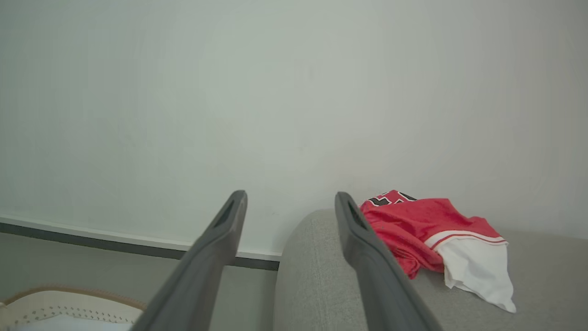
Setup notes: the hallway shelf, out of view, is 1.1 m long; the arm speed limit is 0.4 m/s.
Operator: How far does the camera sit from the point at [155, 265]? Write numbers in words.
Robot: twenty-six inches
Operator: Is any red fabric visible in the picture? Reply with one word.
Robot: Yes
Operator: The point at [477, 262] — depth? Write numbers in words.
Robot: eleven inches
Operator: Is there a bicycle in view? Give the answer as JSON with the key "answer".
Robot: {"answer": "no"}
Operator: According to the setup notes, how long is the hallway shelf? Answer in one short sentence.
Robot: The hallway shelf is 1.1 m long.
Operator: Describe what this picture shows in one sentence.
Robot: Two gripper fingers point toward a grey upholstered piece of furniture with a crumpled red and white cloth on it, in front of a pale wall, with part of a light-coloured basket at the lower left.
